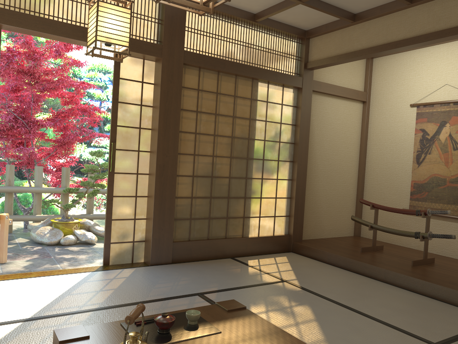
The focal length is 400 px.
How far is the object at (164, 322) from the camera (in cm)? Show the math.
Edges: (153, 319), (175, 319)
True size ≈ 10.2 cm
Apparent size = 175 - 153 = 22 px
Distance from the camera = focal length * true size / apparent size = 400 * 10.2 / 22 = 185.5 cm
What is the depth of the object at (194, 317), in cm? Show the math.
Edges: (193, 309), (193, 324)
True size ≈ 7.7 cm
Apparent size = 324 - 309 = 15 px
Distance from the camera = focal length * true size / apparent size = 400 * 7.7 / 15 = 205.3 cm
